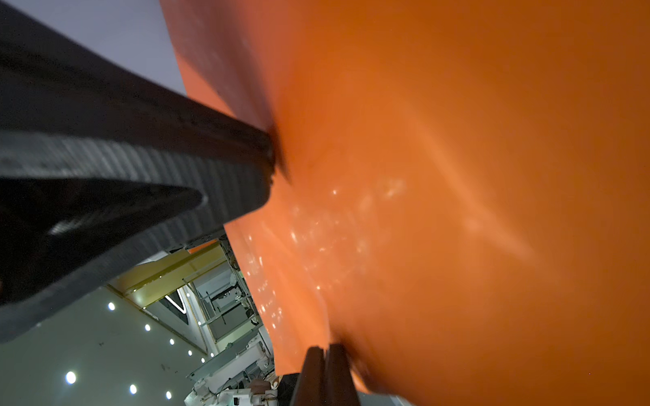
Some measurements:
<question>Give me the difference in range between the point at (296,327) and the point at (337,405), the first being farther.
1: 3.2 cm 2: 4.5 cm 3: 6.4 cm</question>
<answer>3</answer>
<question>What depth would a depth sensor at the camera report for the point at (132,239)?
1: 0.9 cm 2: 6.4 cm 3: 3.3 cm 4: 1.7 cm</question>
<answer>2</answer>
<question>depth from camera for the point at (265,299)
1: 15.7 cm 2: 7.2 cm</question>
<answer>1</answer>
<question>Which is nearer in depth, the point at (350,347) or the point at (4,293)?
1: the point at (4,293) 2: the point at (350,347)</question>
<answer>1</answer>
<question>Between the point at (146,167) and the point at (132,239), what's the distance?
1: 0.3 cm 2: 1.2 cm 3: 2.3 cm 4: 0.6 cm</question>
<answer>3</answer>
